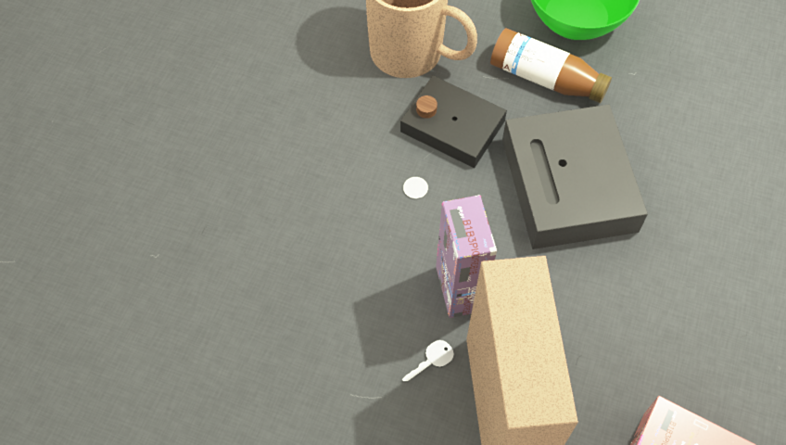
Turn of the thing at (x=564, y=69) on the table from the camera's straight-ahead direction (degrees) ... 62
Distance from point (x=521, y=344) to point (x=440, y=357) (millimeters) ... 183
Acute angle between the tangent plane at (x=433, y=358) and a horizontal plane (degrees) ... 2
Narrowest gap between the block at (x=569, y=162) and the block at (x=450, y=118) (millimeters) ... 9
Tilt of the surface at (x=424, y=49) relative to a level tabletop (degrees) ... 88
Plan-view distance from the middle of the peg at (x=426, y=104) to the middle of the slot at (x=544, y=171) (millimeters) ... 144
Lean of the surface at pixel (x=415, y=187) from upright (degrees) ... 90
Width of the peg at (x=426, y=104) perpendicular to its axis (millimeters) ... 22
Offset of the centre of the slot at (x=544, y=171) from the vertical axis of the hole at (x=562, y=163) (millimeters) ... 21
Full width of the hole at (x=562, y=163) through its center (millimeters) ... 9
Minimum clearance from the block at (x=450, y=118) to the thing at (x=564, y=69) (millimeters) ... 50
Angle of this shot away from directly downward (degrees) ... 28
